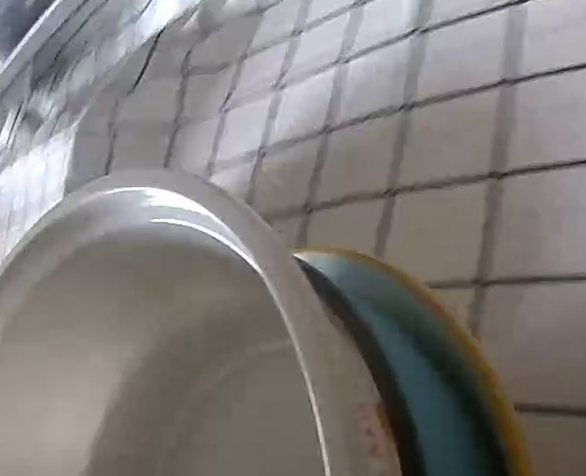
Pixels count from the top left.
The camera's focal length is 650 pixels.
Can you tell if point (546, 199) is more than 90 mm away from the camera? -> yes
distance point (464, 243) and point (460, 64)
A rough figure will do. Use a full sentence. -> Between point (464, 243) and point (460, 64), the distance is 77 mm.
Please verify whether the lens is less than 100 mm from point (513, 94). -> no
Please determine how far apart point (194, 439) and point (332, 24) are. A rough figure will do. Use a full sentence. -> The distance separating point (194, 439) and point (332, 24) is roughly 227 mm.
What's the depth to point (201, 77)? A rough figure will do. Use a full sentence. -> The depth at point (201, 77) is 403 mm.
